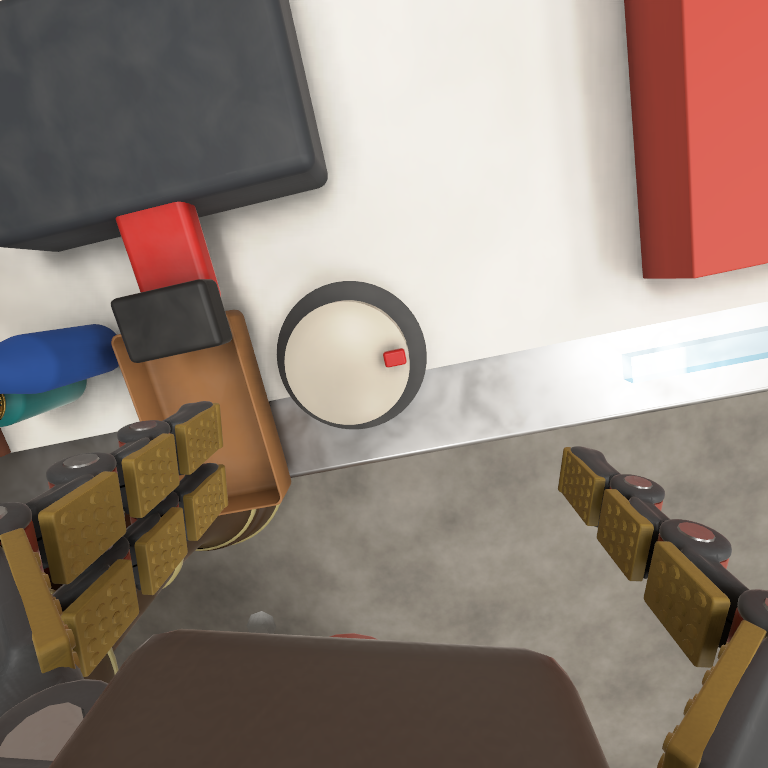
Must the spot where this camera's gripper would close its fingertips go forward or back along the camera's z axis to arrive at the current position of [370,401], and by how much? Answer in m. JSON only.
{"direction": "forward", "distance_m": 0.268}

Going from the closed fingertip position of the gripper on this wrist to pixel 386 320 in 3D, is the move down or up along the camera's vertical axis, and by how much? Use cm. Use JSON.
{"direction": "up", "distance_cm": 9.4}

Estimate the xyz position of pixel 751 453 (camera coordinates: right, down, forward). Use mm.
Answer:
(1284, 243, 1460)

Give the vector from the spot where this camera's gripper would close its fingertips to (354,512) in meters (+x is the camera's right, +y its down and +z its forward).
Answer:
(-0.114, 0.455, 1.411)

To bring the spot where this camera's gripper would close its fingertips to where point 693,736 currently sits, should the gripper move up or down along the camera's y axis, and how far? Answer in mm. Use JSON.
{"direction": "down", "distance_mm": 20}

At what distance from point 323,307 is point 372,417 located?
125mm

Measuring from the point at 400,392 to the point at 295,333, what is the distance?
12.4cm

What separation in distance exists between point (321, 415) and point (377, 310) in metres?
0.13

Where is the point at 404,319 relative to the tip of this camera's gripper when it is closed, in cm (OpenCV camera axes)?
(2.0, -10.1, 29.0)

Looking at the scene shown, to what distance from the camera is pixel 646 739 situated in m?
1.78

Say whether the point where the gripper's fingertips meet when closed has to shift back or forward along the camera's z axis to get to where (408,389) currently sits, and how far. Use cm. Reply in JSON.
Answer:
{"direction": "forward", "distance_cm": 30.9}

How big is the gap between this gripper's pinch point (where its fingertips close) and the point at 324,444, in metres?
0.36

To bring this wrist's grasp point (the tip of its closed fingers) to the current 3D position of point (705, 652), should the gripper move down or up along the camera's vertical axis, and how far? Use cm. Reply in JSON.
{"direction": "down", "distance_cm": 2.7}

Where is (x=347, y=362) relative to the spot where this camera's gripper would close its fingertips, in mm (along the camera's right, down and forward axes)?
(-39, -52, 258)

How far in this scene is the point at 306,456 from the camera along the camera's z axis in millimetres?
520

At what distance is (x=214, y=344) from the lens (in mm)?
374

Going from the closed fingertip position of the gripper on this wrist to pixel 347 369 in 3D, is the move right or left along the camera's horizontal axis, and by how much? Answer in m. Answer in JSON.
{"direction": "left", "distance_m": 0.040}

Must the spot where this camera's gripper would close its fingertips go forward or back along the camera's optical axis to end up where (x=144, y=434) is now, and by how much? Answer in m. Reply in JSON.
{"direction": "back", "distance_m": 0.038}

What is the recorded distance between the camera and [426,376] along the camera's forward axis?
489 mm

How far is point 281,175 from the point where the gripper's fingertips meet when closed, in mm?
307
